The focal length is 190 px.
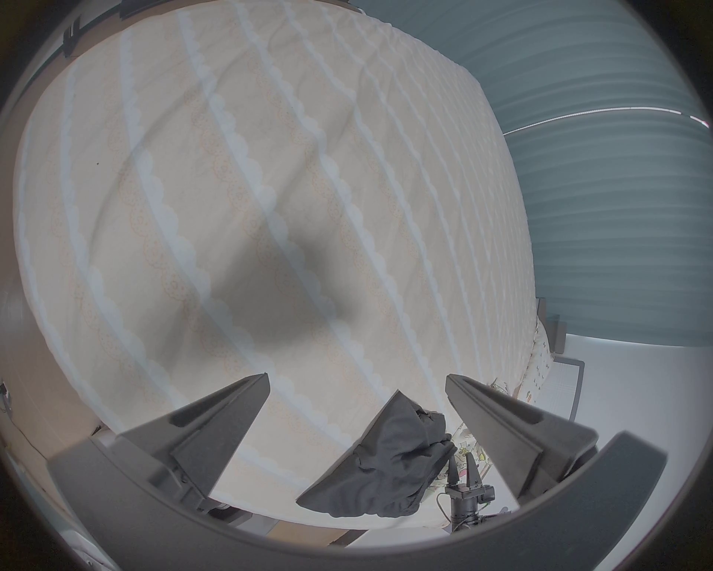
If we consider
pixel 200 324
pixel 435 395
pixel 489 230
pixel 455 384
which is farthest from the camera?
pixel 489 230

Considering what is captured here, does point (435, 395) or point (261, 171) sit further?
point (435, 395)

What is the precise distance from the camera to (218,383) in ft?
0.418

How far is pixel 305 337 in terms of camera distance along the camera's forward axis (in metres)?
0.170

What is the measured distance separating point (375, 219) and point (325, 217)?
0.196 ft

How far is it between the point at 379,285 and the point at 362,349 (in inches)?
2.88

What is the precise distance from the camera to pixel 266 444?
14.7 centimetres

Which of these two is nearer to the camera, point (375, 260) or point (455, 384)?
point (455, 384)

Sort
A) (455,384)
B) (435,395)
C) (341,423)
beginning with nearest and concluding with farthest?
(455,384) < (341,423) < (435,395)

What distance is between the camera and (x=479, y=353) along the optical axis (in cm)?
40.3

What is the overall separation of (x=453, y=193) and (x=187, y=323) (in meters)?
0.405

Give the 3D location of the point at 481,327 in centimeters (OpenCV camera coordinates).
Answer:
(29.0, 9.6, 39.1)

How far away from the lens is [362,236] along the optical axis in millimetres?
199

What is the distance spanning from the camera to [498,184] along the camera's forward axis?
18.86 inches

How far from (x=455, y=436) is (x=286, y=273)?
0.546m

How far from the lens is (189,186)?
4.29 inches

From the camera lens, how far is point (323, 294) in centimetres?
17.8

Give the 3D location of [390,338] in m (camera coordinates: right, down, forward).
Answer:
(0.043, 0.064, 0.228)

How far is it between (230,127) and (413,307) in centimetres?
28.2

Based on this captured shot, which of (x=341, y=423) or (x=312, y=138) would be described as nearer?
(x=312, y=138)

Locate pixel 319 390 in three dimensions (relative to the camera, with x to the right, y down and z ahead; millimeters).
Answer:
(-36, 106, 179)

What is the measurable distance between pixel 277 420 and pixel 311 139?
0.904 feet

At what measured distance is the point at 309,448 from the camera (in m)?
0.171
